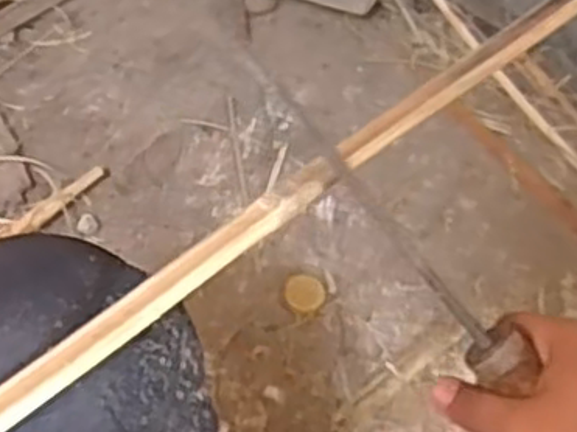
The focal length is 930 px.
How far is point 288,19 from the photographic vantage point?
113.0 centimetres

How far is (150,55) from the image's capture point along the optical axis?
1081 mm

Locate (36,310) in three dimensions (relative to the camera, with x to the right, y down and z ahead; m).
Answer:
(-0.121, 0.045, 0.444)

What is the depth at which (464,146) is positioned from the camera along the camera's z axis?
102.9cm

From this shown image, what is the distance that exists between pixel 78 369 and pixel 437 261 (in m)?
0.588

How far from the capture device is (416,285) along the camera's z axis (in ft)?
3.064

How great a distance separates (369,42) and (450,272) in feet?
1.068

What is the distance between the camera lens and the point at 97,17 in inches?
43.84

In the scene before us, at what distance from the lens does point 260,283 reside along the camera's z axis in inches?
36.61

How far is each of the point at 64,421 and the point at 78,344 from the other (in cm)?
3.5

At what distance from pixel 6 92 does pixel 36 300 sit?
65.2 cm

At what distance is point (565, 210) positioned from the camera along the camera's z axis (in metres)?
0.980

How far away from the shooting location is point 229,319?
3.003 feet

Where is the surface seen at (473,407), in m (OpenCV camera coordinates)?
(0.087, 0.090, 0.463)

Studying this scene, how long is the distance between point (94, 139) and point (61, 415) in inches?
24.66

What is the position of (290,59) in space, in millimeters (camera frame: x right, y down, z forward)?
(2, -185, 1096)

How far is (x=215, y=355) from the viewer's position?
893 mm

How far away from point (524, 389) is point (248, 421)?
44.1cm
